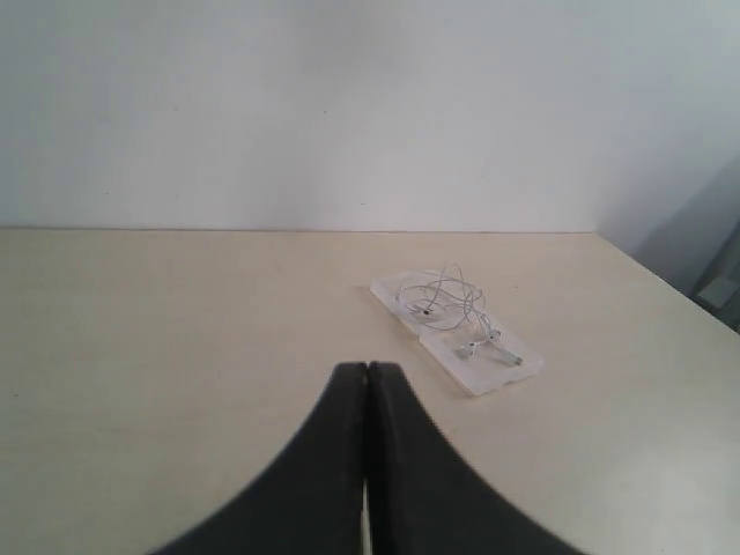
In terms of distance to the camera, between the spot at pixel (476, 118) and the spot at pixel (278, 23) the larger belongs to the spot at pixel (476, 118).
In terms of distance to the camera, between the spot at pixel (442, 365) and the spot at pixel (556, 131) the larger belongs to the spot at pixel (556, 131).
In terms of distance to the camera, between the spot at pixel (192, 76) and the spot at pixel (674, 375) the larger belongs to the spot at pixel (674, 375).
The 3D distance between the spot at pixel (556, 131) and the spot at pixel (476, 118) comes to 0.163 m.
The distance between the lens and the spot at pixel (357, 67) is 0.655 m.
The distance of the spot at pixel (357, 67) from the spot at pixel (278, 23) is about 0.109 m.
